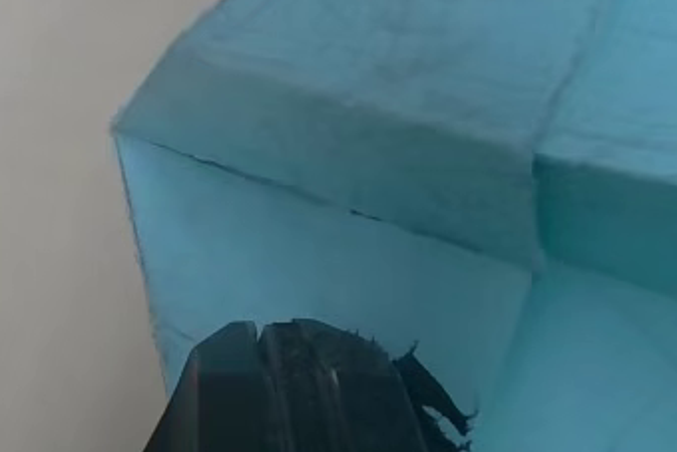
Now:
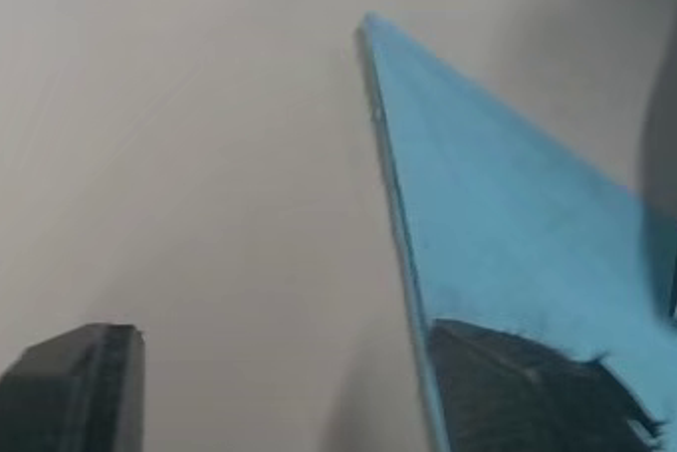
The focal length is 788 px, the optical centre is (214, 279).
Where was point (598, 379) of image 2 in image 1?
on the gripper
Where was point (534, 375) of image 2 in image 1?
on the gripper
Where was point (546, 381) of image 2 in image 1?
on the gripper
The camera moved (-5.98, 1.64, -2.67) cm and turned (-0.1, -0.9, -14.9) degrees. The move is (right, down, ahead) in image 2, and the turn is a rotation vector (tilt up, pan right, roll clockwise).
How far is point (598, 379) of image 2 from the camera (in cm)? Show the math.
In image 1: it moves with the camera, so can't triangulate
Estimated depth ≈ 7.2 cm
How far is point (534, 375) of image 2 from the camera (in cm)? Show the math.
In image 1: it moves with the camera, so can't triangulate
Estimated depth ≈ 7.3 cm
